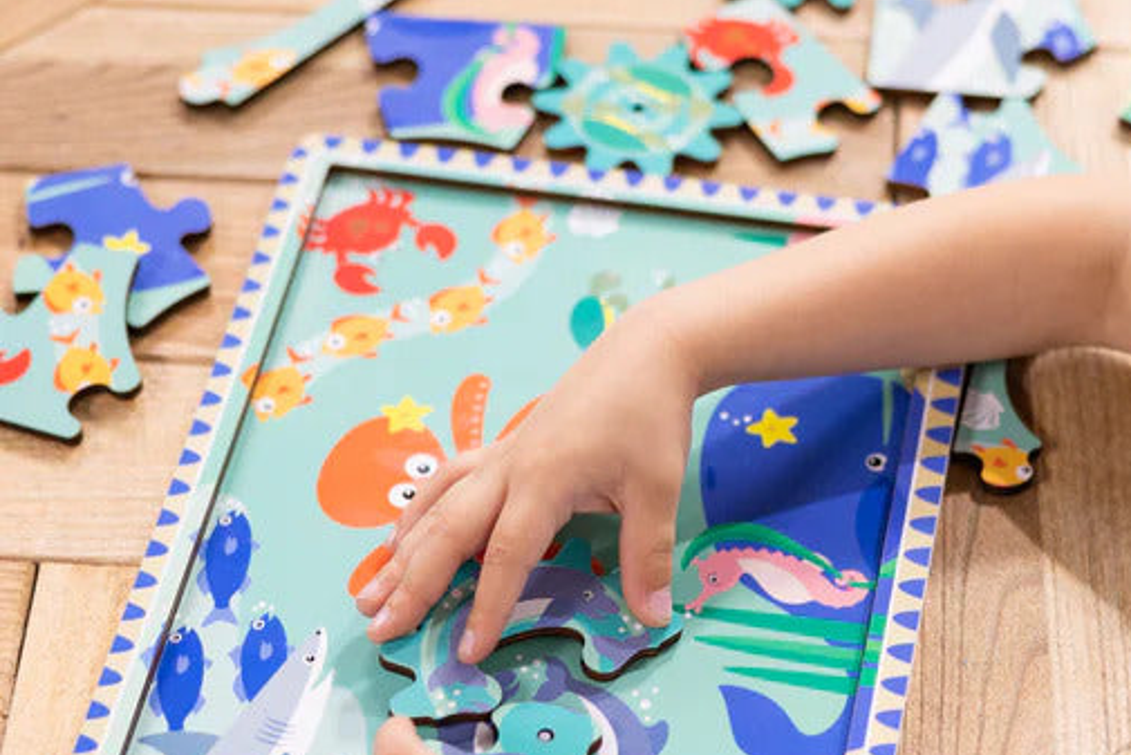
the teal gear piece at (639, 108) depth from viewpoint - 102.2 centimeters
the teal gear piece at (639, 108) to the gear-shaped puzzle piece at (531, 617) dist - 22.4 centimeters
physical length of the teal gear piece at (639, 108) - 7.3 centimeters
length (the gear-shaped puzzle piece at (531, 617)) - 9.3 centimeters
